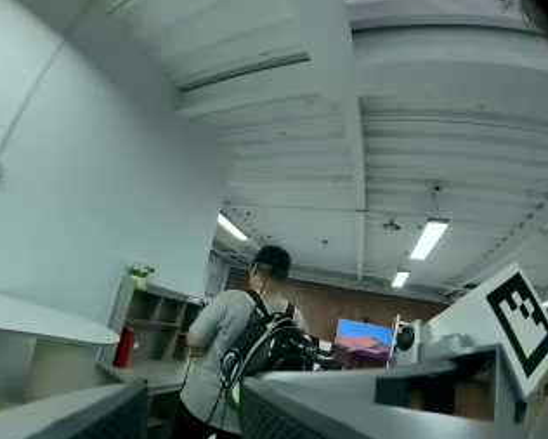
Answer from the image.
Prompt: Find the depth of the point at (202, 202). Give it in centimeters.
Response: Estimated at 226 centimeters.

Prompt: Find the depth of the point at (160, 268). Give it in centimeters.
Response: Estimated at 179 centimeters.

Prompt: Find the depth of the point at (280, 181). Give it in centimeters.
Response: Estimated at 314 centimeters.

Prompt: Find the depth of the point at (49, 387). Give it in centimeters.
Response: Estimated at 77 centimeters.

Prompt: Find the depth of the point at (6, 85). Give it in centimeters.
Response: Estimated at 77 centimeters.

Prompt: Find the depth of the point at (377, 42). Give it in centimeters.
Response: Estimated at 136 centimeters.

